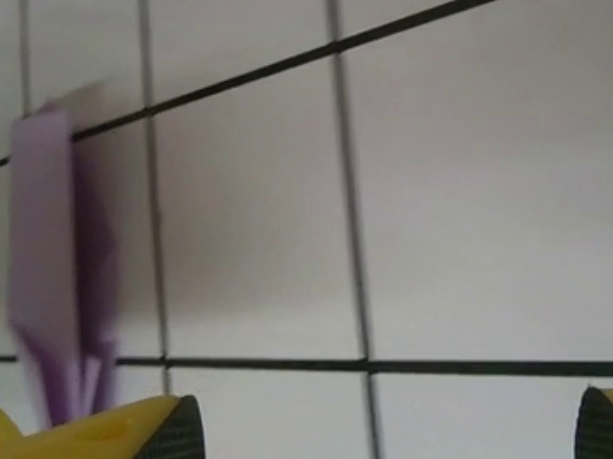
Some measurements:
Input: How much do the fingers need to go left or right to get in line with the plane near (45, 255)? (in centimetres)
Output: left: 16 cm
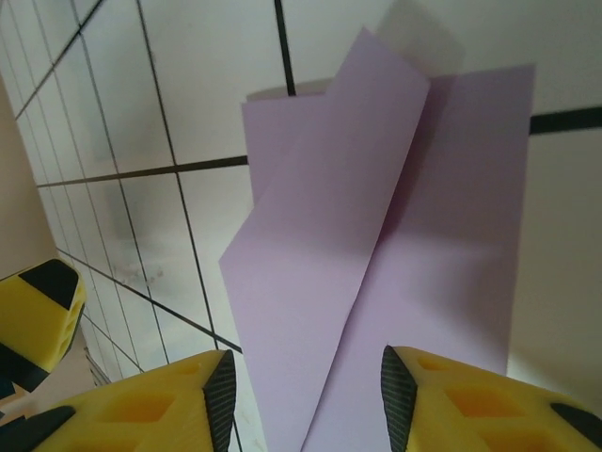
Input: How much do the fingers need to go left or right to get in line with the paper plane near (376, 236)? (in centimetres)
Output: right: 2 cm
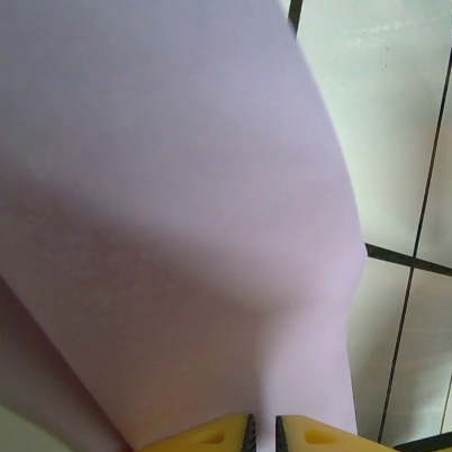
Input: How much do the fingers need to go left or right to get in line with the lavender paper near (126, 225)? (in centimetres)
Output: left: 2 cm
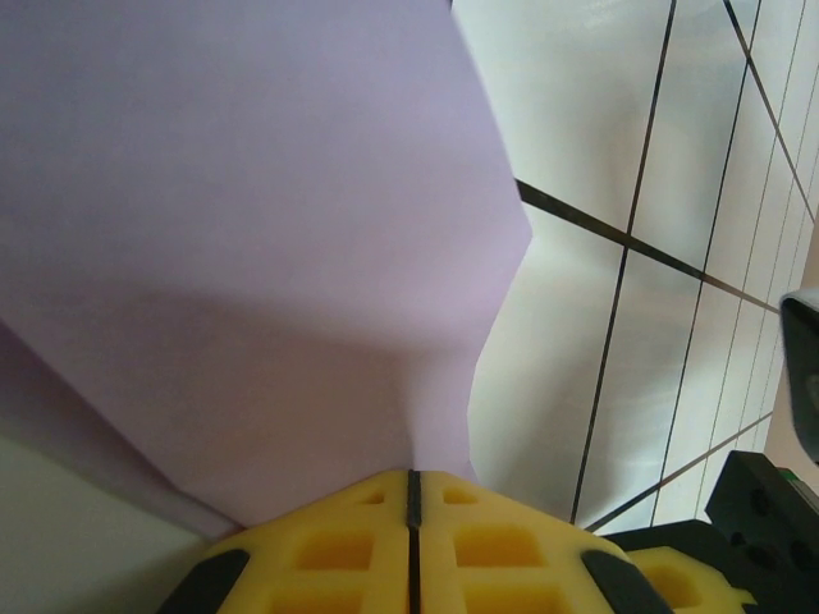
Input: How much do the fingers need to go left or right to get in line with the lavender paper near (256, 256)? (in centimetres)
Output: left: 2 cm
